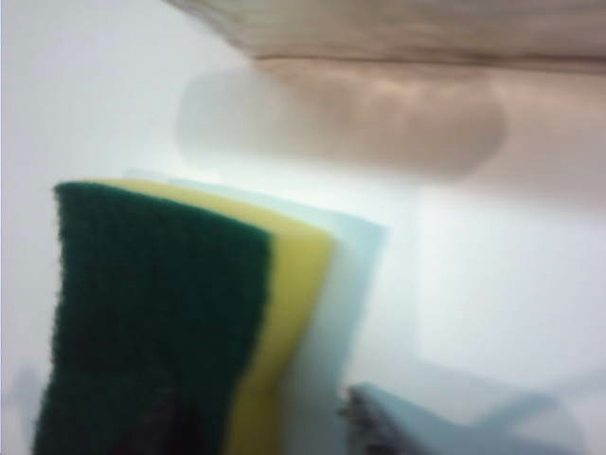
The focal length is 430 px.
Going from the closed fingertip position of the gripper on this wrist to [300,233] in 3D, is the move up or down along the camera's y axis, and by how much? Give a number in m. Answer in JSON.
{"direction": "up", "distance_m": 0.035}

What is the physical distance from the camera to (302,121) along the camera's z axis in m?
0.107

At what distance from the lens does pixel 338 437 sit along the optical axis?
0.342 ft

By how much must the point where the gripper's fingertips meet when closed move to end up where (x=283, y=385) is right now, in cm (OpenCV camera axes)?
(0.2, 0.4, 1.6)

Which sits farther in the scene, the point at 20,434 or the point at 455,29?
the point at 20,434

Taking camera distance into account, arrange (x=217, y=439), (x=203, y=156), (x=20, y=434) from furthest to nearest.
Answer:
(x=20, y=434) → (x=203, y=156) → (x=217, y=439)

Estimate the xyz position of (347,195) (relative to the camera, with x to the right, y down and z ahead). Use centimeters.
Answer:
(0.9, -0.7, 10.1)

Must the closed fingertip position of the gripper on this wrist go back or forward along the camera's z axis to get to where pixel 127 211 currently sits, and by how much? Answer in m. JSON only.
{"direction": "forward", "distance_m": 0.019}

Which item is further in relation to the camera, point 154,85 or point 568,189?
point 154,85

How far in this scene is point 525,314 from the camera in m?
0.083

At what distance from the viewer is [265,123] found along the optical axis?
113 millimetres

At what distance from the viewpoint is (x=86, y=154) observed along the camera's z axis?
0.153 meters

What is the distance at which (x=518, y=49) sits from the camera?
7.6cm

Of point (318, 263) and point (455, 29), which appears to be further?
point (318, 263)

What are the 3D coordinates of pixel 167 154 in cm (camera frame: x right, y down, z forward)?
(-4.3, -2.2, 13.2)

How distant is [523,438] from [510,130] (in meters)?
0.060

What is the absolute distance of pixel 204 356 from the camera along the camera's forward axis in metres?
0.105

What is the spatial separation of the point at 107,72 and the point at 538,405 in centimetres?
15.4

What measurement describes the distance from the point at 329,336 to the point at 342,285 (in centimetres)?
1.3

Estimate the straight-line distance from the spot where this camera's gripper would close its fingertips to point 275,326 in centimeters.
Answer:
1.5

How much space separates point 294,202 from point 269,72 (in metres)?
0.034

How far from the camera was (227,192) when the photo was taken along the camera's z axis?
0.120 m

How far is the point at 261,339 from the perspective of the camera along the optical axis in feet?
0.328

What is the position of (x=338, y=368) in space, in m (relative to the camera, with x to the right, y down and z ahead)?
(0.007, 0.034, 0.104)

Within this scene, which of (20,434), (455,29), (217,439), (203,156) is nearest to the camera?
(455,29)
